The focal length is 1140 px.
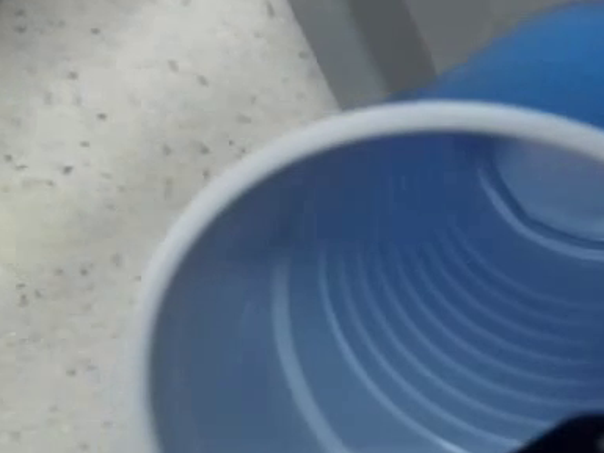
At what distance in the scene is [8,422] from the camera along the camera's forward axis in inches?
13.14

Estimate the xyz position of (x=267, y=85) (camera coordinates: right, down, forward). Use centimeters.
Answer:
(-0.7, -3.3, 28.0)

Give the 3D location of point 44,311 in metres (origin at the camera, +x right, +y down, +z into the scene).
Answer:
(-0.063, 0.022, 0.317)

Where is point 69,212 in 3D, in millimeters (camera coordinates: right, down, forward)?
(-55, -3, 303)

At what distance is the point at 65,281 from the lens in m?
0.312

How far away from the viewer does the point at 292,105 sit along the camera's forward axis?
28.1 centimetres

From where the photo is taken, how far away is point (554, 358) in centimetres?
22.3

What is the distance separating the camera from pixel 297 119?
0.927ft

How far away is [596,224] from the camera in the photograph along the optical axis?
0.254 metres

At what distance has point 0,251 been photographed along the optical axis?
0.311 m

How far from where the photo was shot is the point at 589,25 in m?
0.221

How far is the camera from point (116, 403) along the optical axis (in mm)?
326
